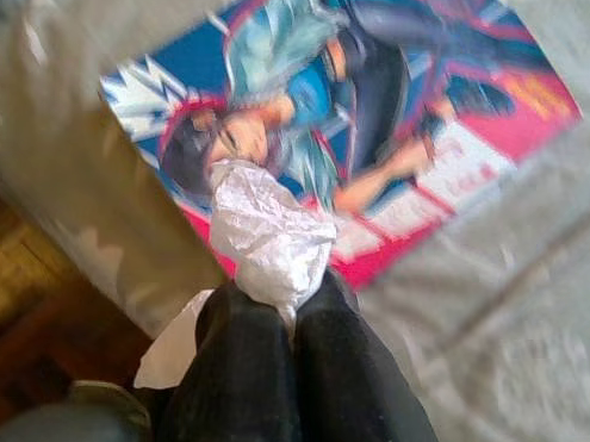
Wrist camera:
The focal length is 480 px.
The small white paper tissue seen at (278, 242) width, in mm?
24 mm.

